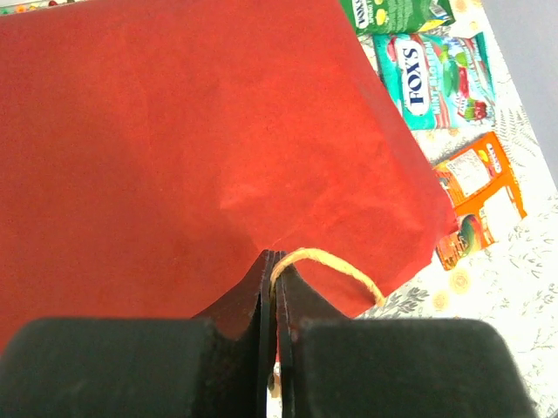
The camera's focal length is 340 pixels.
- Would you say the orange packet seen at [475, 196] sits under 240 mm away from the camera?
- No
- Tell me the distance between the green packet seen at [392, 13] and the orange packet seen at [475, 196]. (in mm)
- 255 mm
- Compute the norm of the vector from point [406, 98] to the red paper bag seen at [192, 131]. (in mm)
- 329 mm
